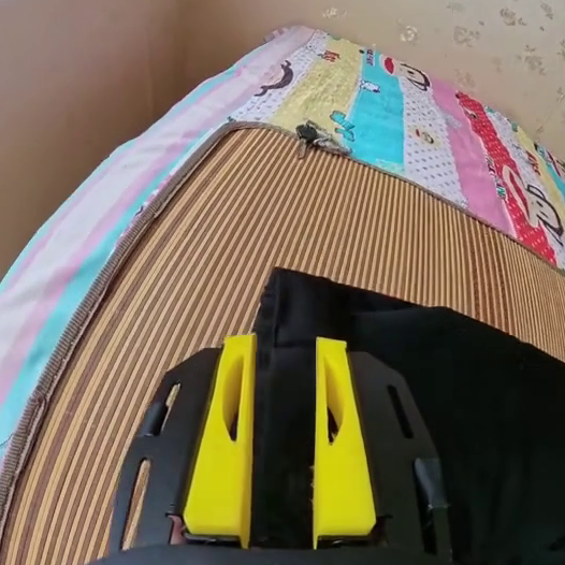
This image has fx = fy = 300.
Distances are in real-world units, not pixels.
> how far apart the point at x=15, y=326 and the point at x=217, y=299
18.5 cm
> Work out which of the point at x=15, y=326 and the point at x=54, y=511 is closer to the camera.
the point at x=54, y=511
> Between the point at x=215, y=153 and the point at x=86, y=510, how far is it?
39.1 cm
